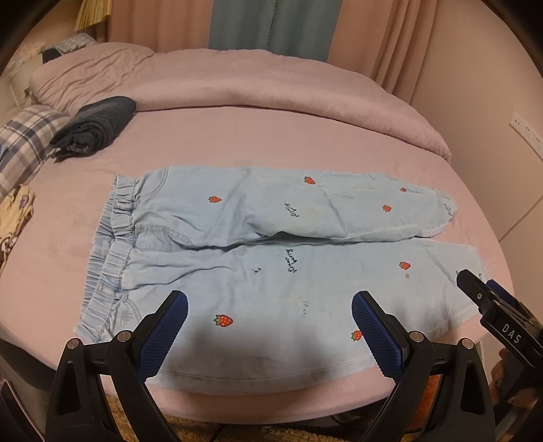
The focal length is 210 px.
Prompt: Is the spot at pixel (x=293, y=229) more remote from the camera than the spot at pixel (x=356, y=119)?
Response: Nope.

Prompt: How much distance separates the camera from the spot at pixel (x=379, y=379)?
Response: ~18.1 centimetres.

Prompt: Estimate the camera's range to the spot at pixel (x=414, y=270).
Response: ~28.4 centimetres.

